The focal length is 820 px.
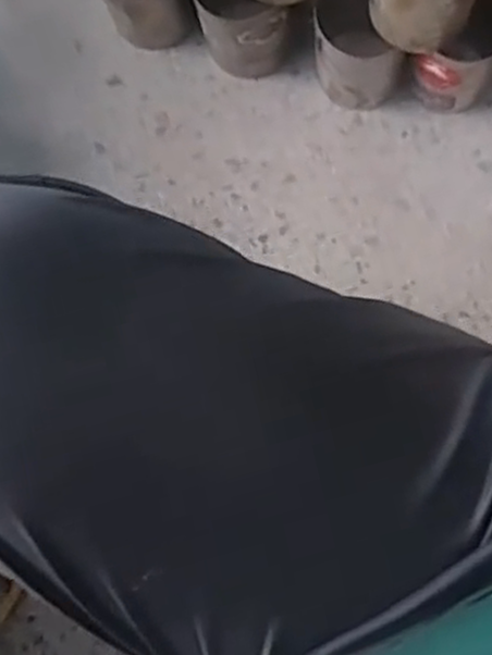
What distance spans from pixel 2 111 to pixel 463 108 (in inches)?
18.83

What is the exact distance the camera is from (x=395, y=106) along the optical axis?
0.830m

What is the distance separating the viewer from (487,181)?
0.812 metres

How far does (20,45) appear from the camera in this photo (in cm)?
87.3

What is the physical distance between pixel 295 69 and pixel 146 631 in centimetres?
61.6

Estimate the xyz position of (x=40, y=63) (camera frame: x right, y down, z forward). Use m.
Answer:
(-0.215, -0.280, 0.868)

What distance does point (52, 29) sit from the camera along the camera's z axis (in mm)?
871

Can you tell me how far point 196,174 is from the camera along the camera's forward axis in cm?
84.3

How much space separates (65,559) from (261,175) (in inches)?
21.65

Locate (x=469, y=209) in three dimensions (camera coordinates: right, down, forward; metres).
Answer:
(0.229, -0.121, 0.808)

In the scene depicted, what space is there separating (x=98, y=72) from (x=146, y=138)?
0.090m

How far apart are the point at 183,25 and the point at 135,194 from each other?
0.177m

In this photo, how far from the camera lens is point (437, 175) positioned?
816 millimetres

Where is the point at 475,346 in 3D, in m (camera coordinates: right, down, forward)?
(0.131, 0.010, 0.458)

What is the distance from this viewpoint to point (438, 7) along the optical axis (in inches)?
24.06

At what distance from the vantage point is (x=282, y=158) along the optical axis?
0.841 m

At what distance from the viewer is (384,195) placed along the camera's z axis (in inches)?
32.21

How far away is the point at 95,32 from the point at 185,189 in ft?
0.657
